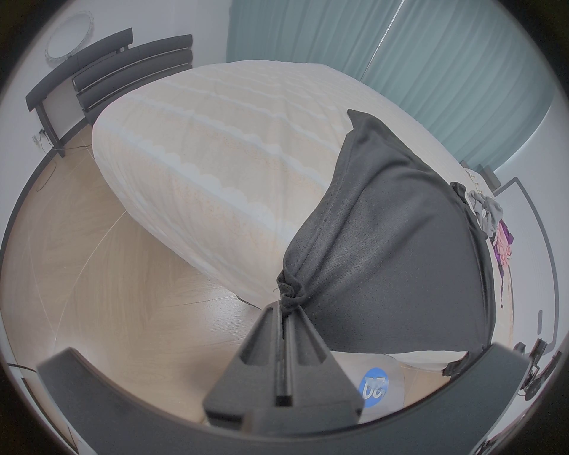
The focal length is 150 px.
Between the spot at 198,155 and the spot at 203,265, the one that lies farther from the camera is the spot at 203,265.
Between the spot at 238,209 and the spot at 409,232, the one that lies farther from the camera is the spot at 409,232.
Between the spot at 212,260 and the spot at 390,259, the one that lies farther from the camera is the spot at 212,260.
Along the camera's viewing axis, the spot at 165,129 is 14.5 cm out.
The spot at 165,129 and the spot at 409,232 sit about 33.3 cm from each other.
